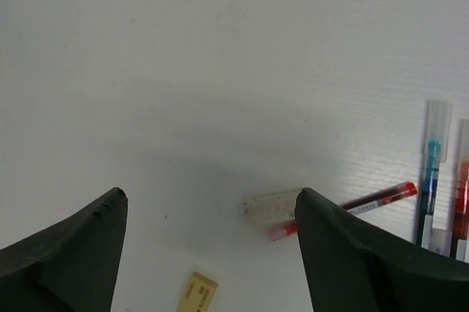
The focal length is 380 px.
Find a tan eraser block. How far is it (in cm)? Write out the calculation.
Position in the image: (201, 288)
Opposite edges: (184, 291), (209, 304)
Size in pixels = √((209 − 184)² + (304 − 291)²) = 28 px
Physical size ≈ 2.2 cm
Depth = focal length × physical size ÷ size in pixels = 380 × 2.2 ÷ 28 = 29.9 cm
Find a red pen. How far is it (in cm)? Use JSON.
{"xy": [367, 204], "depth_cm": 27.3}
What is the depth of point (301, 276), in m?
0.288
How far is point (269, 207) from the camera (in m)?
0.287
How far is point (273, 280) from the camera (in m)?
0.293
